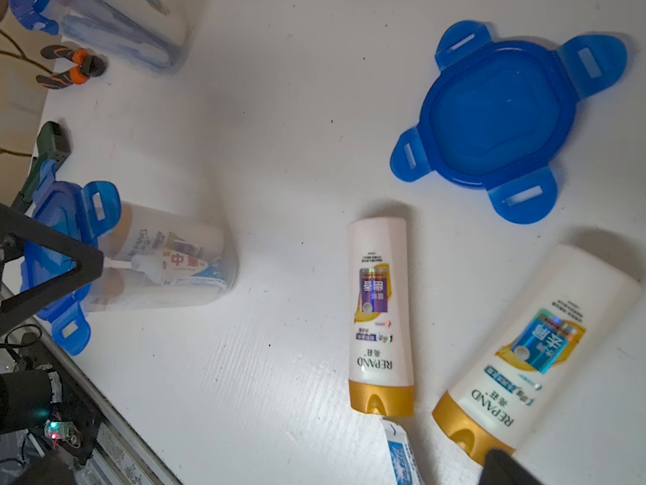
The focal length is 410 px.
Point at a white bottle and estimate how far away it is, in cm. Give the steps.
Pixel: (576, 298)
Endpoints: (460, 445), (604, 262)
Span in pixels = √((604 − 460)² + (445 − 262)²) = 233 px
Real span ≈ 11.5 cm
Distance = focal length × real span / span in pixels = 410 × 11.5 / 233 = 20.2 cm
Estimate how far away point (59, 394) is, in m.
0.487
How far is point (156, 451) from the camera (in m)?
0.394
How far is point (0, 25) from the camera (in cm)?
60.6
